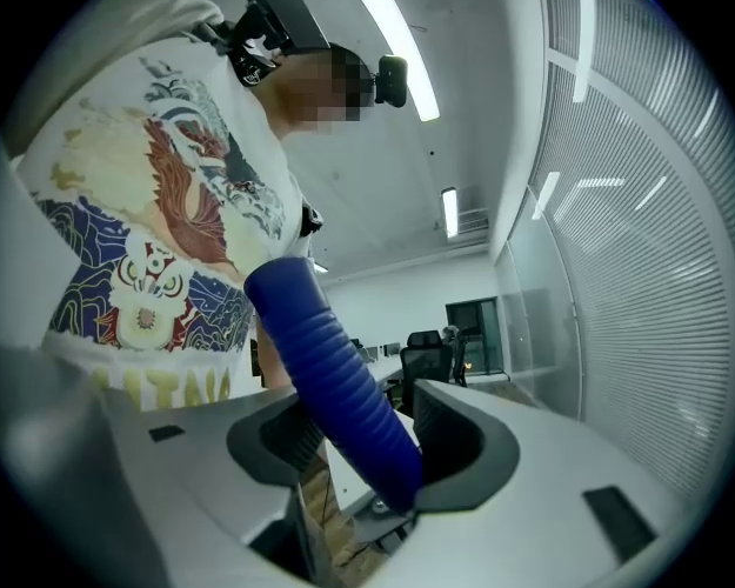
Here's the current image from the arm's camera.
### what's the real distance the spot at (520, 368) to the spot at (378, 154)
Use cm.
422.1 cm.

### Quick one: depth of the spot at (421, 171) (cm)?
251.8 cm.

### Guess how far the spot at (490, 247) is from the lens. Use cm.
304.0 cm.

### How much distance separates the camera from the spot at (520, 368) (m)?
2.396 m.

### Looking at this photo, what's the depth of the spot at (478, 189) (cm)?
266.0 cm.

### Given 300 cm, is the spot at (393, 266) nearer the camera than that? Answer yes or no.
No.

